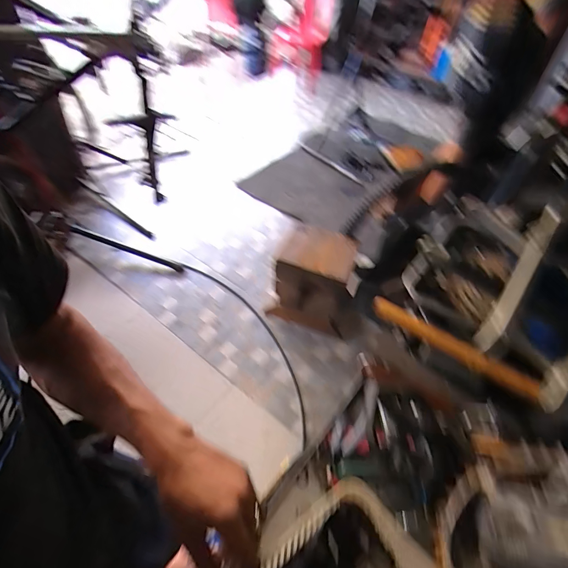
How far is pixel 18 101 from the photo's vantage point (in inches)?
47.04

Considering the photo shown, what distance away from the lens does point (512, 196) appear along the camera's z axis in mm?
929

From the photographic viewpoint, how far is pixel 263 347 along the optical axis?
61.42 inches

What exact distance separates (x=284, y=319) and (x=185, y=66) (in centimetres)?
166.8

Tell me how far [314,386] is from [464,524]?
4.006ft

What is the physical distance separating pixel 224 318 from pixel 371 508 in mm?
1329

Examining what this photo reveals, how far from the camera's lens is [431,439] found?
44.9 centimetres

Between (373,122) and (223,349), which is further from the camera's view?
(373,122)

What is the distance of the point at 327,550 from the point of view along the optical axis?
415mm

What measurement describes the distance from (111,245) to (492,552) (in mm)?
1900

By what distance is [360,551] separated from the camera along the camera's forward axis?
41.1 cm

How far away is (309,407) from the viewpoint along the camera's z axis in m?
1.419

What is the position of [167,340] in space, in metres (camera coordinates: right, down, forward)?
(-0.530, 0.255, 1.583)

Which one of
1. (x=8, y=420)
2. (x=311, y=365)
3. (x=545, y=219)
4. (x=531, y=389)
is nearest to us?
(x=8, y=420)

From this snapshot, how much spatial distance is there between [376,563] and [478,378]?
0.298m

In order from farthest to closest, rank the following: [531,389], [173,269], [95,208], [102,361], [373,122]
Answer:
[373,122], [95,208], [173,269], [531,389], [102,361]

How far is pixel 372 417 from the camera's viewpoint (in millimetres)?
511

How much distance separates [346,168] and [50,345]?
233.2 centimetres

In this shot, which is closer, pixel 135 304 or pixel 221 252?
pixel 135 304

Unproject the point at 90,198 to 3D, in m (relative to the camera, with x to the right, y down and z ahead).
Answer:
(-1.164, -0.515, 2.102)

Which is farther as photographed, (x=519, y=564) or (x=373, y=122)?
(x=373, y=122)

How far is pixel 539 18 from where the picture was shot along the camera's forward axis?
1047 millimetres

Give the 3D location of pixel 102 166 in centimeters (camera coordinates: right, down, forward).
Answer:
(-121.9, -79.0, 235.0)
